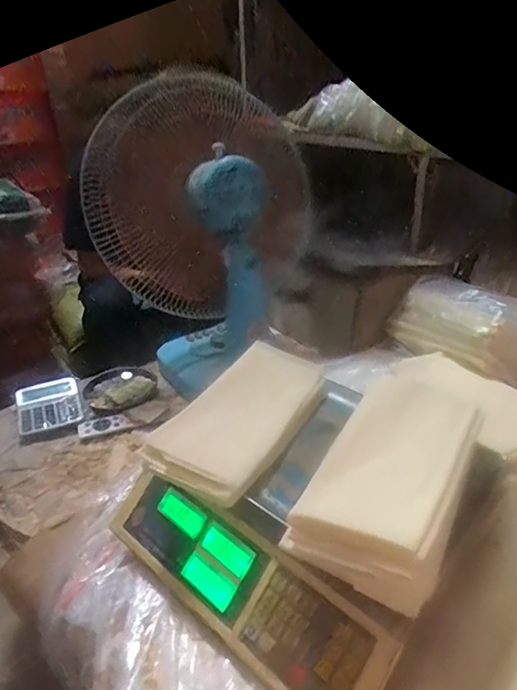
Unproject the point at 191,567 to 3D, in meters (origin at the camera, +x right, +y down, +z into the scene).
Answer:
(-0.068, 0.228, 0.513)

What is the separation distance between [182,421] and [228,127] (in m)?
0.580

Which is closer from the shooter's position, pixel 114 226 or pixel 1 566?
pixel 1 566

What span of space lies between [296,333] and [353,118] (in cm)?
50.8

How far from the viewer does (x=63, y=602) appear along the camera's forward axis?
21.73 inches

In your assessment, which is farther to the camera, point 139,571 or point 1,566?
point 1,566

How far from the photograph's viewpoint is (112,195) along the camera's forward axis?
32.79 inches

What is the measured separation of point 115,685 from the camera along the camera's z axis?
0.459 meters

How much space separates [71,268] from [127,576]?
1.554 meters

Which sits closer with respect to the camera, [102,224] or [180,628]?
[180,628]

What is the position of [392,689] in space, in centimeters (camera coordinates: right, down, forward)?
(11.7, 30.1, 43.8)

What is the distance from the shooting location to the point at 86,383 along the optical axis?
950 mm

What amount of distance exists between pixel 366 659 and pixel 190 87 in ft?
2.708

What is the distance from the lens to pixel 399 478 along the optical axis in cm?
45.6

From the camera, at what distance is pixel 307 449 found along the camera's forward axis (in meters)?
0.593

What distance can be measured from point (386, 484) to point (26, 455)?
59.4cm

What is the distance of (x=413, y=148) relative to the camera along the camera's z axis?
1.111m

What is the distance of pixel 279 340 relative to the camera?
105.2cm

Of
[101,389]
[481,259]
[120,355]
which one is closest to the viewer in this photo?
[101,389]

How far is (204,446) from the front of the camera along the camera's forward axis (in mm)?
539

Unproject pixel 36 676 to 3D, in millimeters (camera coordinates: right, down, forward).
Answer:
(-395, 588, 889)

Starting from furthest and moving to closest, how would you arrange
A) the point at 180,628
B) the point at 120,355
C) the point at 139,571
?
1. the point at 120,355
2. the point at 139,571
3. the point at 180,628

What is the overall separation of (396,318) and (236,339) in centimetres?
30.6
